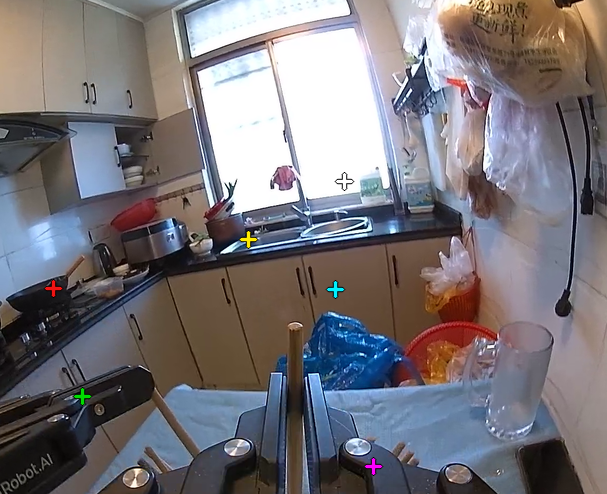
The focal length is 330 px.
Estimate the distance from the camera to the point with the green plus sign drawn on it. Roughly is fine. roughly 11 cm
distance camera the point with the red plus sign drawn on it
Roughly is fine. roughly 103 cm
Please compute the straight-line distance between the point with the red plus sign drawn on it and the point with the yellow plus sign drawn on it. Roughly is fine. roughly 110 cm
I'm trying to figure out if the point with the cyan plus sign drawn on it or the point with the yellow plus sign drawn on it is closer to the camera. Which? the point with the cyan plus sign drawn on it
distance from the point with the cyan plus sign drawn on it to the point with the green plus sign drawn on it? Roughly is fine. roughly 136 cm
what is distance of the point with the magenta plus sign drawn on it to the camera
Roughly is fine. roughly 7 cm
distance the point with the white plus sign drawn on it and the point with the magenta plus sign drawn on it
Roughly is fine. roughly 197 cm
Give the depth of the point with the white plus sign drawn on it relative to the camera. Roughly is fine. roughly 197 cm
